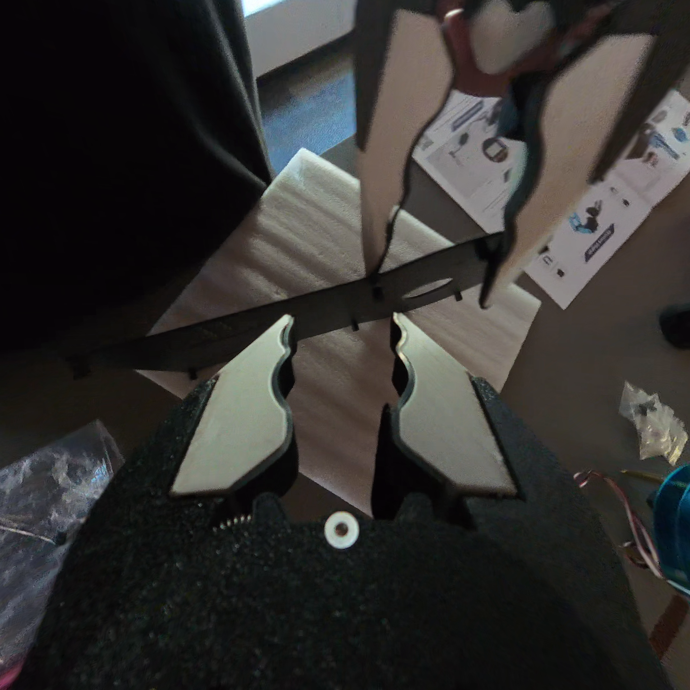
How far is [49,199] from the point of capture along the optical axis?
0.544 ft

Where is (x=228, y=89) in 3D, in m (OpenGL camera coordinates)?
(-0.085, 0.185, -0.209)

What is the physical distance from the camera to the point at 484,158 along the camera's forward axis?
35.3 centimetres

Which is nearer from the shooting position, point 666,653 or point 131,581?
point 131,581

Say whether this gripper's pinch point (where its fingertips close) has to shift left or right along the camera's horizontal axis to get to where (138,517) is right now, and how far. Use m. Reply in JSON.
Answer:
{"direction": "left", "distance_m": 0.040}

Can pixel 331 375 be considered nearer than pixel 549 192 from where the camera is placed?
No

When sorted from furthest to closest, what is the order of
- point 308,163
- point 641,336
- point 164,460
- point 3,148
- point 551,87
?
point 641,336
point 308,163
point 3,148
point 551,87
point 164,460

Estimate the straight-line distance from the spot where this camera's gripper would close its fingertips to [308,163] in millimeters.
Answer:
242

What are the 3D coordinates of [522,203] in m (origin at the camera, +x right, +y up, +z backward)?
(0.072, 0.057, -0.117)

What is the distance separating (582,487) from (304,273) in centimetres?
35.2

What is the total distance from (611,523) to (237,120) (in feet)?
1.658

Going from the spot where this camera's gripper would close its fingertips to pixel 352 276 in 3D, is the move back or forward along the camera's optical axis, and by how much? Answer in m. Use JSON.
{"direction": "forward", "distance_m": 0.140}

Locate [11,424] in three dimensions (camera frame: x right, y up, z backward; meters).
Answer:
(-0.264, -0.063, -0.229)

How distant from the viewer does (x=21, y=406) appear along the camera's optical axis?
0.233 m

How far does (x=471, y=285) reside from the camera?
0.785 feet

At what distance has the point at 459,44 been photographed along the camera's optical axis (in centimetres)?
12.3

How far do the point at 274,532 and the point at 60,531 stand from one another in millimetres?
286

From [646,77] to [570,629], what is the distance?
5.73 inches

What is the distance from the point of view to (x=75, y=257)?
20.6cm

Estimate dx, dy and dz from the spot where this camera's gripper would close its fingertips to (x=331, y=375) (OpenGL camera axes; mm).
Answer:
(-12, -44, -120)

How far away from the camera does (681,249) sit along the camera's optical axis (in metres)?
0.371

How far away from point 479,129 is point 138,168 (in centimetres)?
37.9

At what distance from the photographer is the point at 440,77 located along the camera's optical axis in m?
0.101

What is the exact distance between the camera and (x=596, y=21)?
9.4cm

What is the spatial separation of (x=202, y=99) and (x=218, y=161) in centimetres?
4.0

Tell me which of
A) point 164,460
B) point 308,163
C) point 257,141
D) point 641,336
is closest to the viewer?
point 164,460

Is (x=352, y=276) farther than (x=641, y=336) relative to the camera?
No
